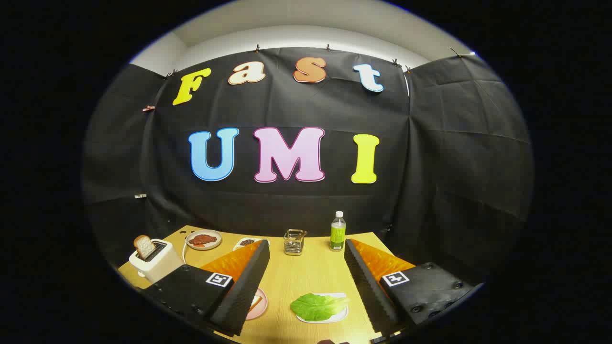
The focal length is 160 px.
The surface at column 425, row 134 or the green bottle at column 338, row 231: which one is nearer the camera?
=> The green bottle at column 338, row 231 is nearer the lens.
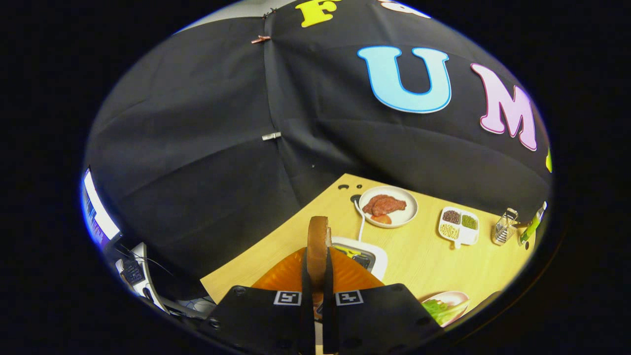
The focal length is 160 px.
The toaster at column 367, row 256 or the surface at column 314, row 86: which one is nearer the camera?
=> The toaster at column 367, row 256 is nearer the lens.
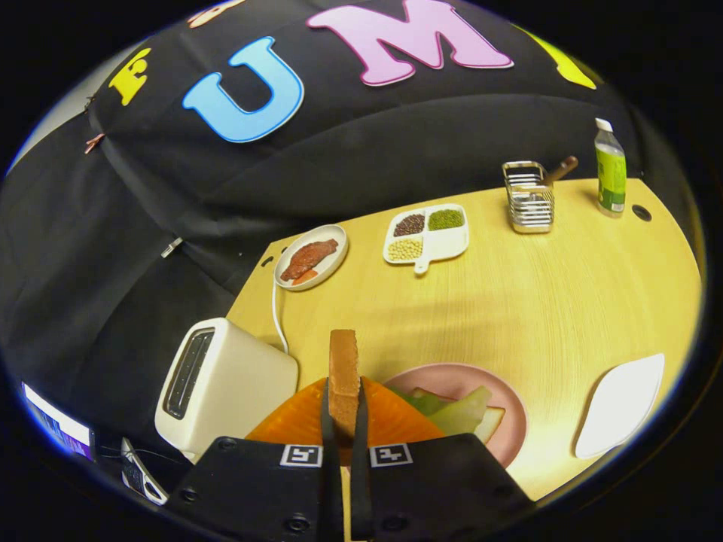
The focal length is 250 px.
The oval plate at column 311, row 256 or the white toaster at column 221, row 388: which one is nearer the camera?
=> The white toaster is nearer the lens.
